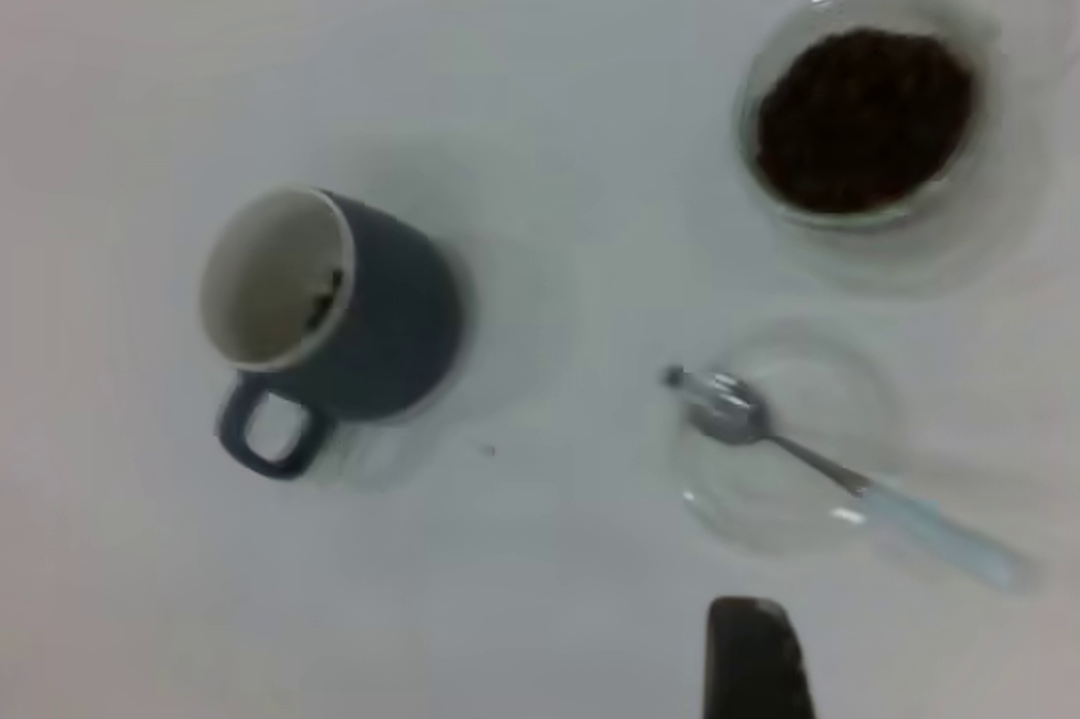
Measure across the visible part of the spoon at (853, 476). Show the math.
Actual size ≈ 15.3 cm
Endpoints: (664, 375), (1033, 572)
Size in pixels = √((1033 - 664)² + (572 - 375)²) = 418 px
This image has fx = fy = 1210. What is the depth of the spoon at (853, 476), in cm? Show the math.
Distance from the camera = focal length × actual size / size in pixels = 1210 × 15.3 / 418 = 44.3 cm
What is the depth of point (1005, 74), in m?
0.452
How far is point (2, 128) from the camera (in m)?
0.719
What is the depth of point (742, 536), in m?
0.462
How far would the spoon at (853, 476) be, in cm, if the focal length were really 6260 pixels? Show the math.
Distance from the camera = focal length × actual size / size in pixels = 6260 × 15.3 / 418 = 229.1 cm
